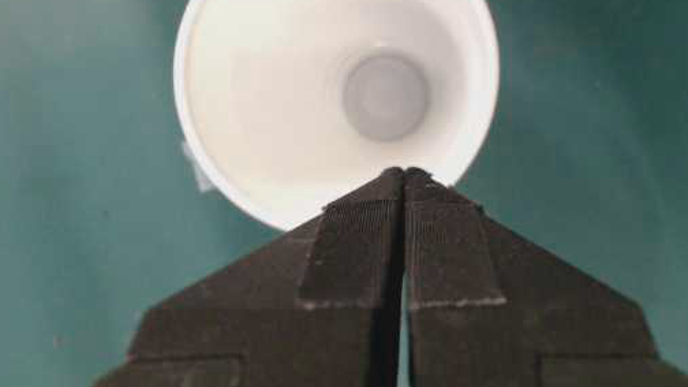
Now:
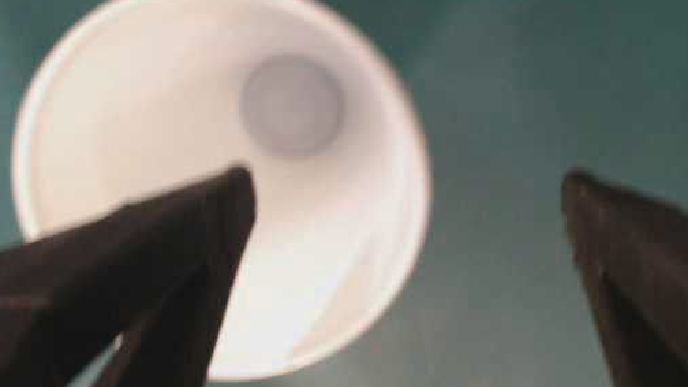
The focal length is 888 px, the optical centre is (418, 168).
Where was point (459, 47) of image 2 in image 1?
[521, 44]
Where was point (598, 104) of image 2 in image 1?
[647, 95]
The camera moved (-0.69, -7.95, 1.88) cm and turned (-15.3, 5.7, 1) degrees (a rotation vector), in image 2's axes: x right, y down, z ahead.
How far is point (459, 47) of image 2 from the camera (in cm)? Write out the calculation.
In image 1: (521, 44)
Lens distortion: small
Without the rotation = (521, 44) rotated by (15.3, -5.7, -1) degrees = (432, -213)
Shift in y = -213 − 47 = -260 px
Pixels from centre = -213 − 168 = -381 px
Depth = (focal length × move down − pixels from centre × move ahead) / shift = (888 × (-7.95) − (-381) × 1.88) / (-260) = (-7059.6 − (-716.28)) / (-260) = -6343.32 / (-260) = 24.4 cm
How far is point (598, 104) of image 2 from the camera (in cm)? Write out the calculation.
In image 1: (647, 95)
Lens distortion: small
Without the rotation = (647, 95) rotated by (15.3, -5.7, -1) degrees = (562, -155)
Shift in y = -155 − 104 = -259 px
Pixels from centre = -155 − 168 = -323 px
Depth = (focal length × move down − pixels from centre × move ahead) / shift = (888 × (-7.95) − (-323) × 1.88) / (-259) = (-7059.6 − (-607.24)) / (-259) = -6452.36 / (-259) = 24.9 cm
